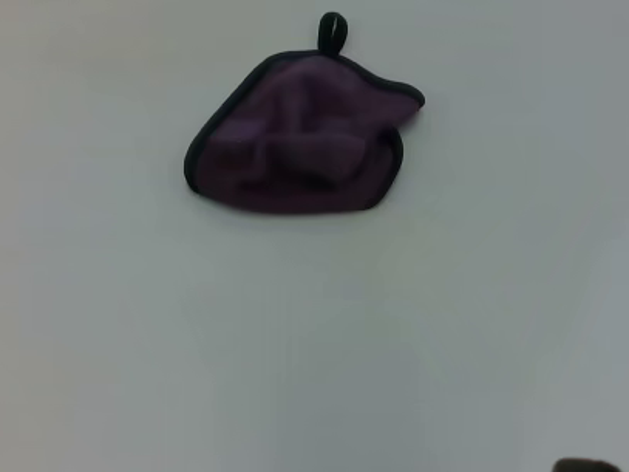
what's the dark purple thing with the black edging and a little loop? it looks like a crumpled cloth or rag.
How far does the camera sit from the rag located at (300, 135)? About 571 millimetres
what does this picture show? a crumpled dark purple cloth with black trim and a hanging loop lies on a plain pale grey surface, with a bit of something dark at the bottom right corner.
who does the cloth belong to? can't tell from the photo
